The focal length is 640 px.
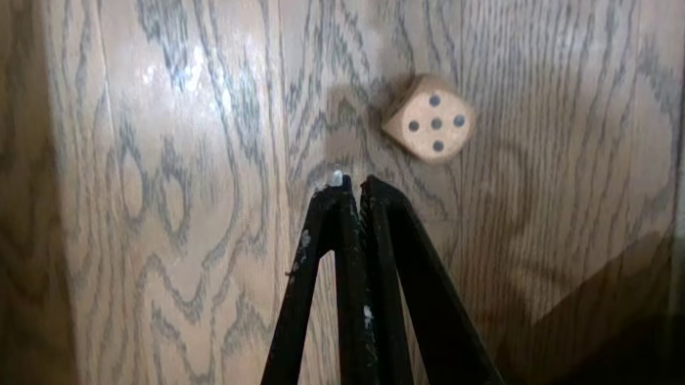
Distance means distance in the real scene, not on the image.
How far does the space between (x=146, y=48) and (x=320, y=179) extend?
157 mm

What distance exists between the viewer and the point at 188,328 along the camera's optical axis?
19.85 inches

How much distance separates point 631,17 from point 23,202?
0.468 metres

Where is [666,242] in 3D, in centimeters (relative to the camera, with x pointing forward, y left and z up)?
(51.1, -25.2, -4.0)

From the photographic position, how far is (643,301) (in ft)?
1.711

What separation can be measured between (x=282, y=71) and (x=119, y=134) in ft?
0.422

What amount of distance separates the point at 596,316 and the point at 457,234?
13.5cm

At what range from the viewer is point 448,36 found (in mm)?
469

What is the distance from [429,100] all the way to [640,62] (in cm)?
17.1

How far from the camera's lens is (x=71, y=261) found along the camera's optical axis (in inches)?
19.16

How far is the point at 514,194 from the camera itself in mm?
497

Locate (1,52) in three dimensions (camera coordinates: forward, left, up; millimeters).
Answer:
(449, 245, 101)

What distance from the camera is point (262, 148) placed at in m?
0.477

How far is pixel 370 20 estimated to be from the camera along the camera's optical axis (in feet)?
1.518

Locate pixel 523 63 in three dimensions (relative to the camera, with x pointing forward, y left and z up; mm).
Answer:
(477, -129, 94)

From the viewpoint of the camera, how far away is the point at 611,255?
1.680 feet

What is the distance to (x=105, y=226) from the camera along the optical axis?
482mm

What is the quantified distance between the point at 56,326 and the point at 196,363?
11.7 cm
